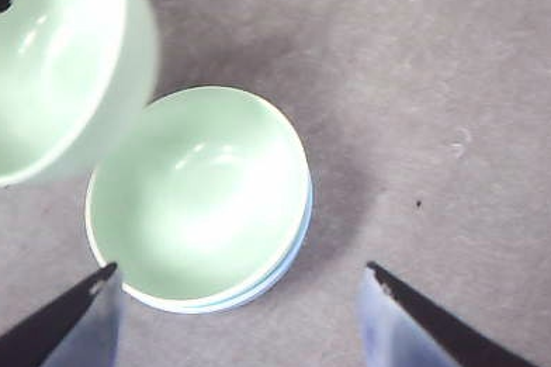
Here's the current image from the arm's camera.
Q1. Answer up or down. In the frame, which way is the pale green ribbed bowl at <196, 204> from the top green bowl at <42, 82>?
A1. Down

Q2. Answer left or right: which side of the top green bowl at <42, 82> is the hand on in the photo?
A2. Right

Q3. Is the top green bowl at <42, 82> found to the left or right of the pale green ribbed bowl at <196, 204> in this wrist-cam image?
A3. Left

